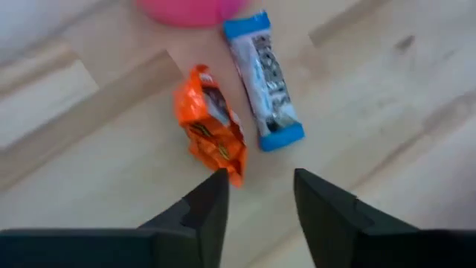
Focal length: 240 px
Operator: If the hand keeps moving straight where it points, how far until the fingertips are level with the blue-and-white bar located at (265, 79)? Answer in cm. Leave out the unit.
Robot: 7.4
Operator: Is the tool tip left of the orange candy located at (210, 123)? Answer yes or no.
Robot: No.
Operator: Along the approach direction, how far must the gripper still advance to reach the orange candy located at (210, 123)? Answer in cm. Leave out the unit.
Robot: 4.3
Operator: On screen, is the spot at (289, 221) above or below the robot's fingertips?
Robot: Below.
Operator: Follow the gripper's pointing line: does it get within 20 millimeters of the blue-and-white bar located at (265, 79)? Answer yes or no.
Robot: No.
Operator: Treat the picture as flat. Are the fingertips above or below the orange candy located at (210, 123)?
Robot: Below.
